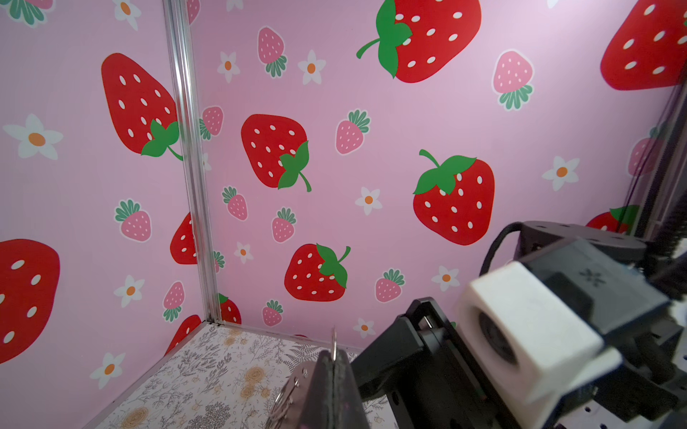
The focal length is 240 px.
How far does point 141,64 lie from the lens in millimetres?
518

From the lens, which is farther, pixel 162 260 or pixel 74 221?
pixel 162 260

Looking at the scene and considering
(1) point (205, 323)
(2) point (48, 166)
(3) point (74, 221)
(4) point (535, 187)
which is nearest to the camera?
(2) point (48, 166)

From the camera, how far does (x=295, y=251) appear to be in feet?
2.17

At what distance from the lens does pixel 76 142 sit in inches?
16.74

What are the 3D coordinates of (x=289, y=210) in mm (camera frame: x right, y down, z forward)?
(-115, -36, 632)

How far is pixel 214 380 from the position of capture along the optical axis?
21.29 inches

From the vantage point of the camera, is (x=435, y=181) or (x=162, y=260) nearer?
(x=435, y=181)

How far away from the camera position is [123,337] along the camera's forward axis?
1.721 ft

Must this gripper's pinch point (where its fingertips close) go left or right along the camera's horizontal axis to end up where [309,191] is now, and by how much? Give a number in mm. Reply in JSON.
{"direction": "left", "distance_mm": 60}

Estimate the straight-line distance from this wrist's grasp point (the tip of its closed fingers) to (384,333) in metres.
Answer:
0.06

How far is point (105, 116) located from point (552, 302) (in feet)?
2.22

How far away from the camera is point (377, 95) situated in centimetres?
51.1

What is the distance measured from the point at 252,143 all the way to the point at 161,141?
8.28 inches

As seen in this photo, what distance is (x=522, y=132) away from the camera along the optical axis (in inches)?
18.39

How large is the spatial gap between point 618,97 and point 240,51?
0.75m

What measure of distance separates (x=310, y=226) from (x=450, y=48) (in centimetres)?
46.1

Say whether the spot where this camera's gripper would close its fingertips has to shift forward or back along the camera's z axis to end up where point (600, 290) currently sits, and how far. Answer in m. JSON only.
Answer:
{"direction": "back", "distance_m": 0.022}

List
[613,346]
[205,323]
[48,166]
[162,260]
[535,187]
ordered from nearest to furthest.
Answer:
[613,346], [48,166], [535,187], [162,260], [205,323]

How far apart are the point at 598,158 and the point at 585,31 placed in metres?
0.21

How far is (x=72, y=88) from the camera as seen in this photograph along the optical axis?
0.41m

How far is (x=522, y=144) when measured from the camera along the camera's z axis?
473mm

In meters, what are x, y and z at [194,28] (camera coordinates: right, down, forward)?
(-0.330, -0.440, 0.573)

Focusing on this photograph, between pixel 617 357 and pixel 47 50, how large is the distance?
0.69 meters

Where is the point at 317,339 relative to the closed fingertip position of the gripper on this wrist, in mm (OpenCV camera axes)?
(-47, 268, 623)

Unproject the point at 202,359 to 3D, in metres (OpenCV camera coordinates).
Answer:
(-0.324, 0.311, 0.596)
